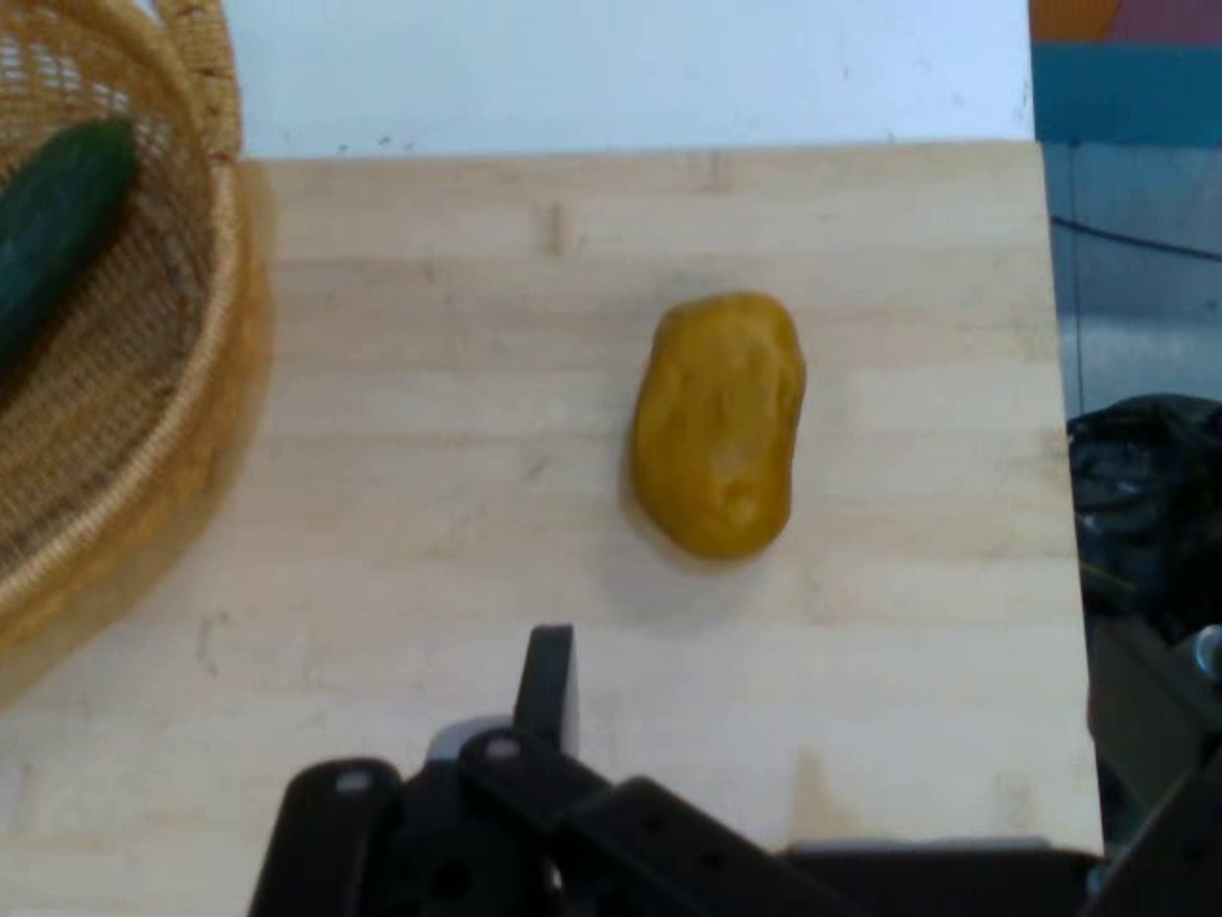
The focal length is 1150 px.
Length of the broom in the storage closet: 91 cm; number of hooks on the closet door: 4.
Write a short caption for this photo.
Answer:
A robot gripper hovers near a potato on a light wooden surface, with a wicker basket off to the side.
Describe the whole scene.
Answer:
A brownish-yellow potato lies on a pale wooden board, with a white surface beyond it. A woven basket holding a dark green vegetable, which looks like a cucumber, is at the left edge, and black gripper parts show at the bottom. On the right, past the edge of the board, there is a grey floor with a dark cable and something that looks like a black plastic bag.
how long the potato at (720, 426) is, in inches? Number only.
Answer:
3.6
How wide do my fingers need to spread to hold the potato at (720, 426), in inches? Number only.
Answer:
2.1
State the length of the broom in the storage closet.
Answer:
The broom in the storage closet is 91 cm long.
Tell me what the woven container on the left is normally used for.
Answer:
A basket like that is normally used for holding or carrying things such as fruit and vegetables.
